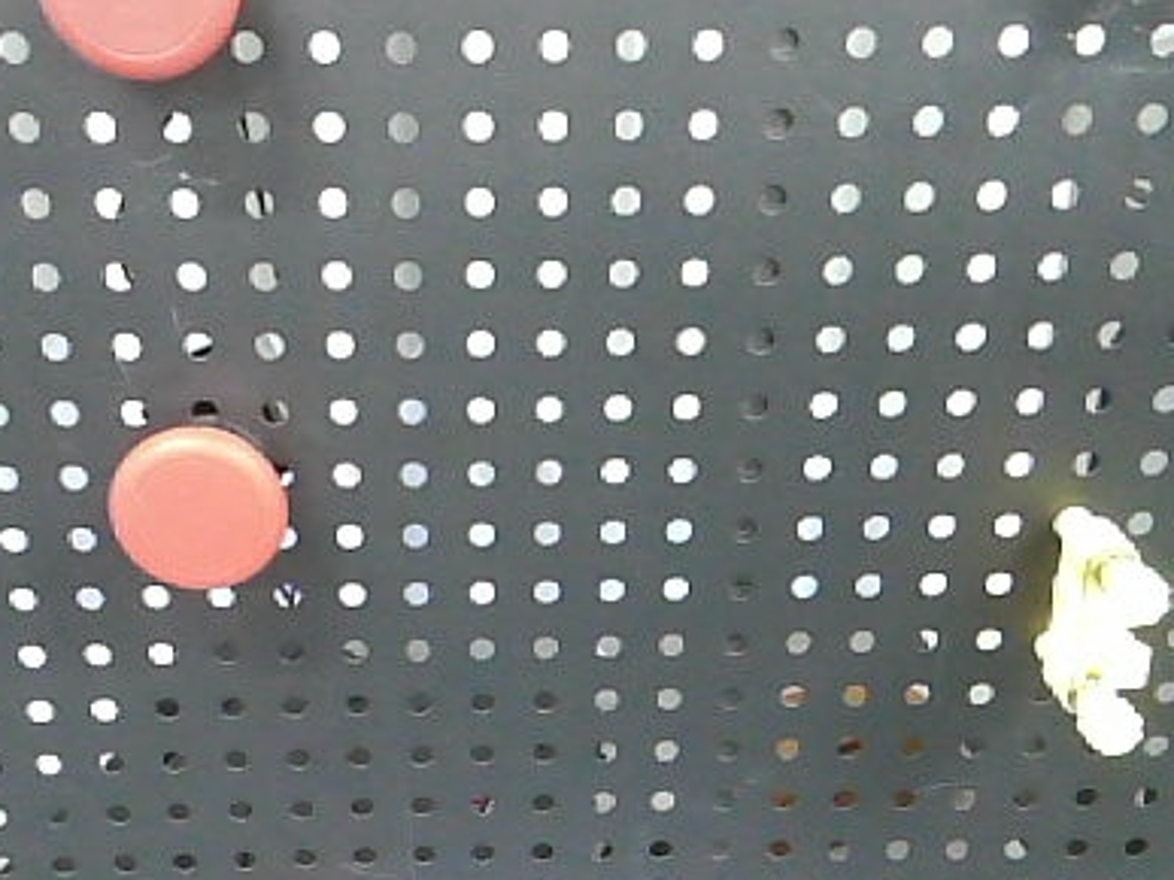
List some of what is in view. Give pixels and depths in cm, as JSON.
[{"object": "black perforated pegboard", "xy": [635, 602], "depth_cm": 36.6}, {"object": "small red push button", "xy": [195, 508], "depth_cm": 32.6}]
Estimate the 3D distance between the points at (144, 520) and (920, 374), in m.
0.178
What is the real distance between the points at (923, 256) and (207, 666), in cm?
19.4
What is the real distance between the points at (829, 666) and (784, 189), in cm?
12.0
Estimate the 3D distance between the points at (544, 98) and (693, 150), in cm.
3.4
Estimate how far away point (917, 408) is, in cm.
34.4
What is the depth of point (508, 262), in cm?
32.8
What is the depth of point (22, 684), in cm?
37.0
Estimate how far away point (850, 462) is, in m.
0.349
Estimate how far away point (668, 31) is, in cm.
30.8
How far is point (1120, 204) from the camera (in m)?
0.327
